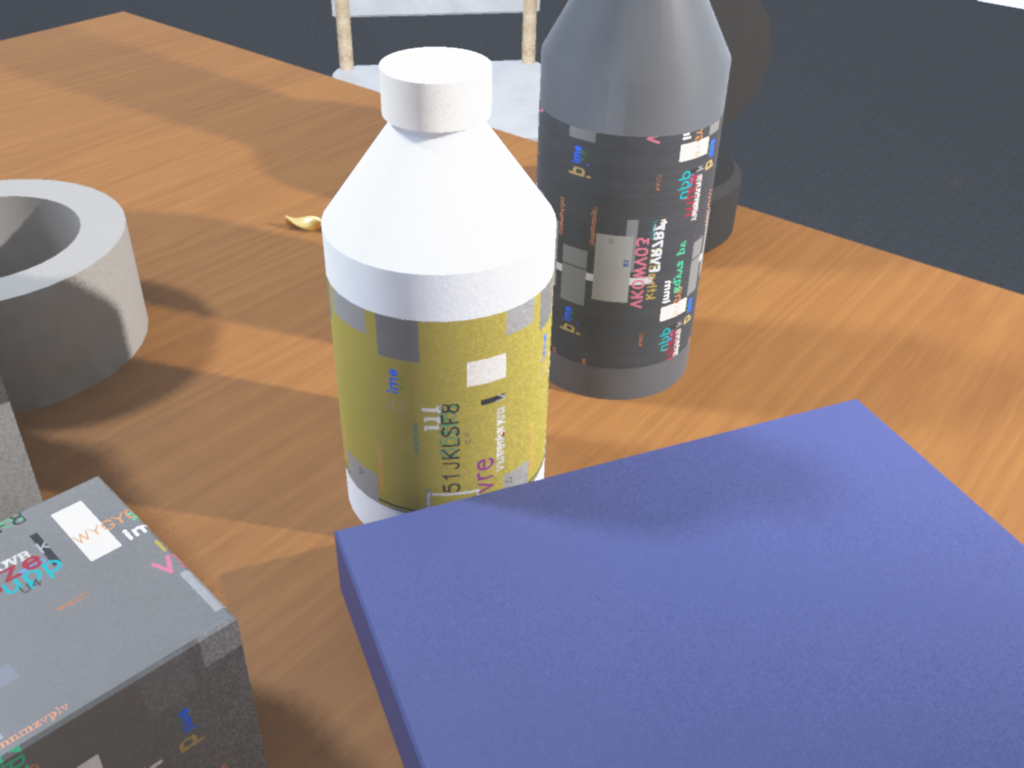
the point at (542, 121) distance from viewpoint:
35.5 centimeters
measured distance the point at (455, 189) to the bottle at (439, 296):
2.9 centimeters
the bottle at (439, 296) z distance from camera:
27.1 centimeters
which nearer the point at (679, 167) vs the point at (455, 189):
the point at (455, 189)
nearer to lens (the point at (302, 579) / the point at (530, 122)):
the point at (302, 579)
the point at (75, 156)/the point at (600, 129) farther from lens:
the point at (75, 156)
